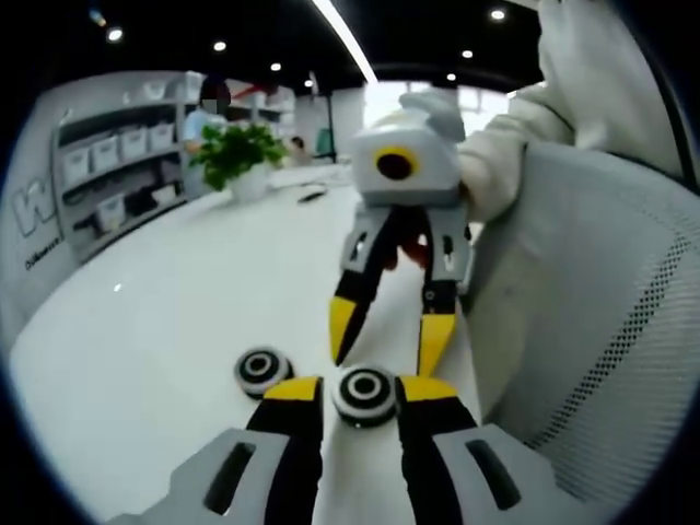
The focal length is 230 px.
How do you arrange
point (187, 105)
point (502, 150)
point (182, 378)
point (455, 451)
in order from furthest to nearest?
point (187, 105) → point (502, 150) → point (182, 378) → point (455, 451)

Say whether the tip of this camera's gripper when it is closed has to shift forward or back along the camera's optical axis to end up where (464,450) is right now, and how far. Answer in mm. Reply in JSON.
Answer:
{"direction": "back", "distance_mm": 72}

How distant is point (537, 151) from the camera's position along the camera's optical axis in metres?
0.169

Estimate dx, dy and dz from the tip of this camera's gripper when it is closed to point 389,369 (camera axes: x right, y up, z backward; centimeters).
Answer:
(2.2, -1.6, -4.6)

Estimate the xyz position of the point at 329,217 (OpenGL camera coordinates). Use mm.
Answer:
(-55, 111, -489)

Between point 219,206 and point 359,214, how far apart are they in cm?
78.8

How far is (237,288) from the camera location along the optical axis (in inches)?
10.44

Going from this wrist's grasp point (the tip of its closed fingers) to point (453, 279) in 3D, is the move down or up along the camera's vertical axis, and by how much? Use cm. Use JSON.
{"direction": "up", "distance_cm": 5.2}

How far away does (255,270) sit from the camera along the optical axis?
30.0cm

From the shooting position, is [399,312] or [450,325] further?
[399,312]

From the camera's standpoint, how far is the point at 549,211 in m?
0.151

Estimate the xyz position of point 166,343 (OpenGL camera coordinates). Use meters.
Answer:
(-0.198, -0.079, -0.176)

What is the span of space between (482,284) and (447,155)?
6.25 inches

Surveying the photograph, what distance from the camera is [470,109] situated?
3.659 m

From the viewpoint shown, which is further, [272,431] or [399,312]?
[399,312]

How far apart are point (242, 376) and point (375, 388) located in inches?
3.55

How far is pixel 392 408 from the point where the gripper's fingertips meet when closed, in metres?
0.032

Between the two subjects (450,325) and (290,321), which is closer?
(450,325)

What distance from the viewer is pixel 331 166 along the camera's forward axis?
1.568 m

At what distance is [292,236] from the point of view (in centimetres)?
40.2

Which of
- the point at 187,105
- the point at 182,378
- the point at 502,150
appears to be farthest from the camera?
the point at 187,105

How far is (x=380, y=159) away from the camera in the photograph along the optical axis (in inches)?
5.22

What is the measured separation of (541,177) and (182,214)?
1.079 m

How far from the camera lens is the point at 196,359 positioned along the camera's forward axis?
164mm

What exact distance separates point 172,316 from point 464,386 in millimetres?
312

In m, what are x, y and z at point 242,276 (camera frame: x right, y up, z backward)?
(-0.153, -0.010, -0.289)

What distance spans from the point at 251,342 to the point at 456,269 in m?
0.179
